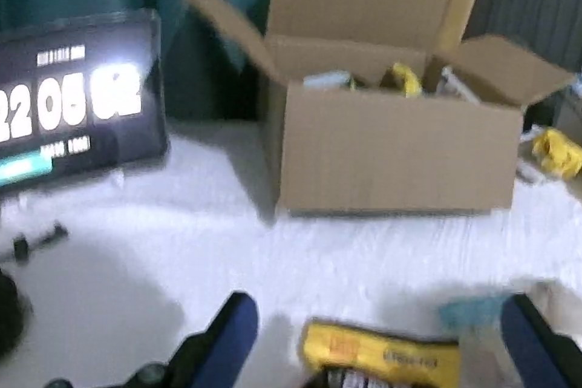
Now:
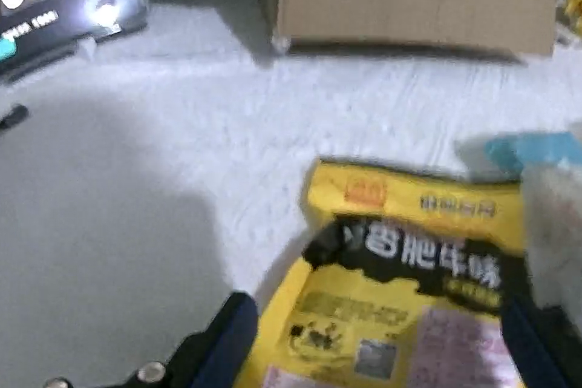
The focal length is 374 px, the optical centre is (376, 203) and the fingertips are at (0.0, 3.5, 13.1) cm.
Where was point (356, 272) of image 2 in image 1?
out of view
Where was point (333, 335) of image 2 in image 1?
out of view
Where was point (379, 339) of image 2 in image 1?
out of view
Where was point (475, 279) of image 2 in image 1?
out of view
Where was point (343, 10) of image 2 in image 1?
[333, 188]
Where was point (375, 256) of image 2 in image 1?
out of view
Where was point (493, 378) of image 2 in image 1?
out of view
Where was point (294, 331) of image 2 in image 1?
out of view
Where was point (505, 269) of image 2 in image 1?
out of view
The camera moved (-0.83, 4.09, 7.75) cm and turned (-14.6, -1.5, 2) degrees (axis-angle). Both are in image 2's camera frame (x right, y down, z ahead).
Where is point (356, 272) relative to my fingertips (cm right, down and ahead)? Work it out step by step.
In image 1: out of view, so can't triangulate
Depth by eye: about 13.9 cm
Right of the camera = (x - centre x) * depth / focal length = (356 - 376) * 13.9 / 374 = -0.7 cm
Down from the camera = (y - centre y) * depth / focal length = (272 - 203) * 13.9 / 374 = 2.6 cm
Offset = (right, down, depth) - fingertips = (-0.7, 2.6, 13.9) - (0.0, 3.5, 13.1) = (-0.7, -0.9, 0.8) cm
Between the fingers? maybe
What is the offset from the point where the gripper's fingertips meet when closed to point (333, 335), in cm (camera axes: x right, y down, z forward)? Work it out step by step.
In image 1: out of view, so can't triangulate
Depth by eye: about 12.4 cm
Right of the camera: about -1.5 cm
Down from the camera: about 4.6 cm
Offset = (right, down, depth) - fingertips = (-1.5, 4.6, 12.4) - (0.0, 3.5, 13.1) = (-1.5, 1.1, -0.7) cm
Between the fingers? yes
